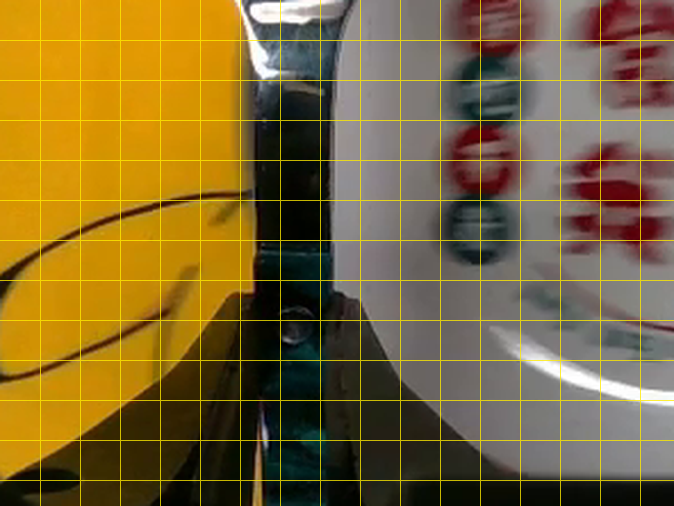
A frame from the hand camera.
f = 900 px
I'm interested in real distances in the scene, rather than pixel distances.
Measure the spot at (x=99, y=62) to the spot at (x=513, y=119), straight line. About 10.8 cm apart.
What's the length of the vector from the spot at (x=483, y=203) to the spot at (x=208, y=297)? About 8.0 cm apart.
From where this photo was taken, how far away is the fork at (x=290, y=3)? Close to 11.5 cm.
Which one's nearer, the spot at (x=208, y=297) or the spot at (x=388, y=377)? I'd say the spot at (x=388, y=377).
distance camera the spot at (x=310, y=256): 12.9 cm.
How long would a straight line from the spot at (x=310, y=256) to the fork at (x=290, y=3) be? About 3.6 cm, straight-line.
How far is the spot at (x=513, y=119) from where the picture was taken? 20.8 cm or so.
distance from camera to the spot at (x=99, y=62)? 23.2 cm or so.
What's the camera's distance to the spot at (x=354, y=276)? I'd say 22.0 cm.
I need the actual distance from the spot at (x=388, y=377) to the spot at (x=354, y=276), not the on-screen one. Around 11.3 cm.
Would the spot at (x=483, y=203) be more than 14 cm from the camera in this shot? yep
